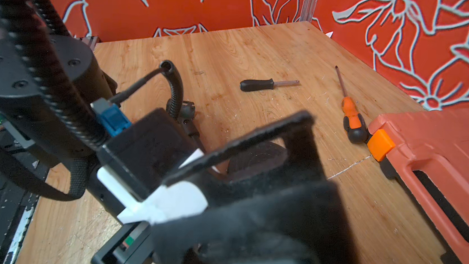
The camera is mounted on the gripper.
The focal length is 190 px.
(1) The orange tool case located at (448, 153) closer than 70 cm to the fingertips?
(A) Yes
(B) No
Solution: A
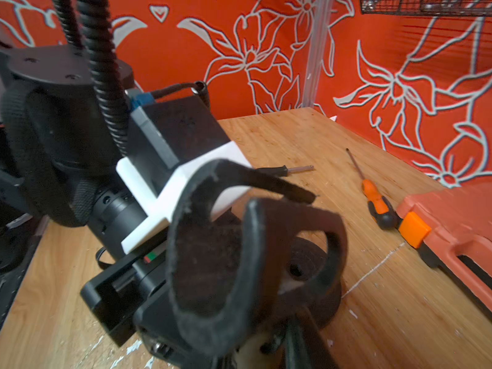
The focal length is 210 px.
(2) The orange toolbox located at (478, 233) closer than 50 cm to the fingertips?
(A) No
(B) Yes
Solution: B
